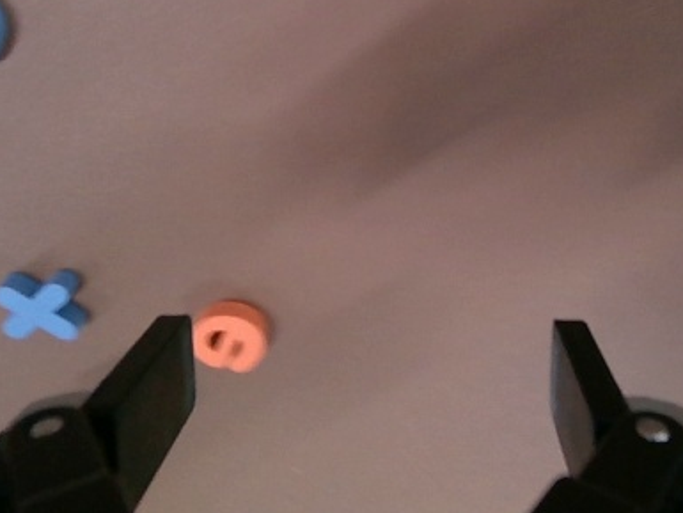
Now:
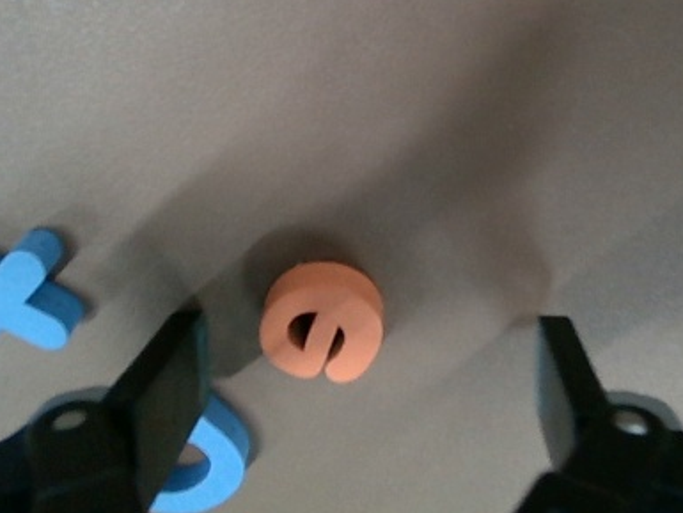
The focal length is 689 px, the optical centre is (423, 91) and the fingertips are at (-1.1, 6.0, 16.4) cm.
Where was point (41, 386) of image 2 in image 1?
[57, 362]
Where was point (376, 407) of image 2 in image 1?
[262, 388]
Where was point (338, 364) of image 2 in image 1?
[237, 361]
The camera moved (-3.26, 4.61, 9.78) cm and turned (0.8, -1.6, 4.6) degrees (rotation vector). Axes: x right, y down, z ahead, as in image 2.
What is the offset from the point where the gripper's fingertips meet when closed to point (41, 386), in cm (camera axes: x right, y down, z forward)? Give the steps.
In image 1: (57, 362)
Lens distortion: small
Without the rotation = (57, 362) rotated by (-0.8, 1.6, -4.6) degrees = (102, 397)
Disparity in x = 102 - 41 = 61 px
Pixels from centre = 102 - 423 = -321 px
Depth = (focal length · move right - pixels from centre · move ahead) / disparity = (689 · (-3.26) - (-321) · 9.78) / 61 = (-2246.14 - (-3139.38)) / 61 = 893.24 / 61 = 14.6 cm
Right of the camera = (x - centre x) · depth / focal length = (41 - 423) · 14.6 / 689 = -8.1 cm
Down from the camera = (y - centre y) · depth / focal length = (386 - 91) · 14.6 / 689 = 6.3 cm
From the fingertips = (right, down, depth) - fingertips = (-8.1, 6.3, 14.6) - (-1.1, 6.0, 16.4) = (-7.0, 0.3, -1.8) cm
Between the fingers? no
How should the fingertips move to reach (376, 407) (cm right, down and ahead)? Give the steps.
In image 1: (262, 388)
Lens distortion: small
Without the rotation = (262, 388) rotated by (-0.8, 1.6, -4.6) degrees = (306, 409)
Disparity in x = 306 - 376 = -70 px
Pixels from centre = 306 - 423 = -117 px
Depth = (focal length · move right - pixels from centre · move ahead) / disparity = (689 · (-3.26) - (-117) · 9.78) / (-70) = (-2246.14 - (-1144.26)) / (-70) = -1101.88 / (-70) = 15.7 cm
Right of the camera = (x - centre x) · depth / focal length = (376 - 423) · 15.7 / 689 = -1.1 cm
Down from the camera = (y - centre y) · depth / focal length = (407 - 91) · 15.7 / 689 = 7.2 cm
From the fingertips = (right, down, depth) - fingertips = (-1.1, 7.2, 15.7) - (-1.1, 6.0, 16.4) = (0.0, 1.2, -0.7) cm
Between the fingers? maybe
